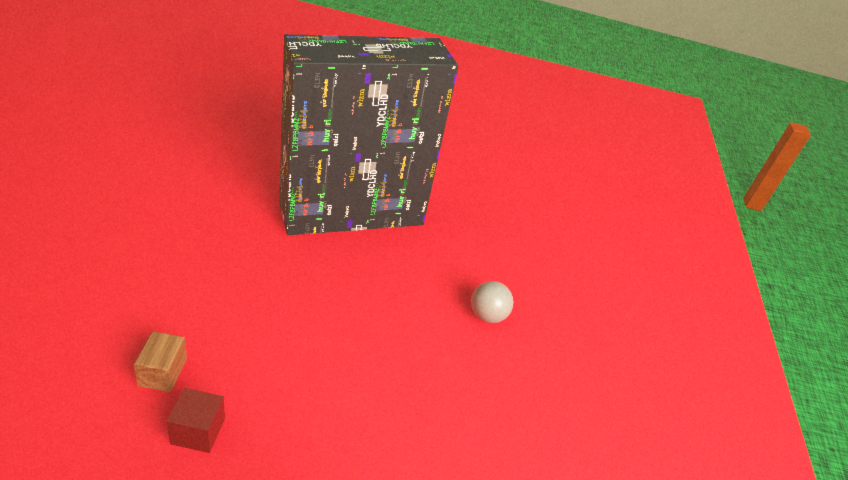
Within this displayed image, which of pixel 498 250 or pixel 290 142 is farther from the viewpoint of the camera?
pixel 498 250

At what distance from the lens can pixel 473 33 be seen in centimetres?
322.4

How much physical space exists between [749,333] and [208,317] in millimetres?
577

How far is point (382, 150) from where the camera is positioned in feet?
2.221

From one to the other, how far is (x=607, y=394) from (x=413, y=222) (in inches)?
11.30

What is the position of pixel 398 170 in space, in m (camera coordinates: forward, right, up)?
(0.701, -0.027, 0.075)

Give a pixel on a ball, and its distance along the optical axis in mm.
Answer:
(492, 302), 642 mm

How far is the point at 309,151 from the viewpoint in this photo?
650 millimetres

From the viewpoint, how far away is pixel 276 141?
0.848 m

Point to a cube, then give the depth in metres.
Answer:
[196,420], 0.498 metres

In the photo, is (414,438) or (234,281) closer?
(414,438)

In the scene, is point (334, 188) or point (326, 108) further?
point (334, 188)

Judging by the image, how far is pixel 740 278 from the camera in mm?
796

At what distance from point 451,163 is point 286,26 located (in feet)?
1.435

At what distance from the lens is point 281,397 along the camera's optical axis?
1.848ft

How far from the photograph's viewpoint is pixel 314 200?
69.4 centimetres

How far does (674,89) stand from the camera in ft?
10.263

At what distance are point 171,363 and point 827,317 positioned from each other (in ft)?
6.923

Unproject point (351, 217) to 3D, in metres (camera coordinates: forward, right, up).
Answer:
(0.727, -0.081, 0.025)
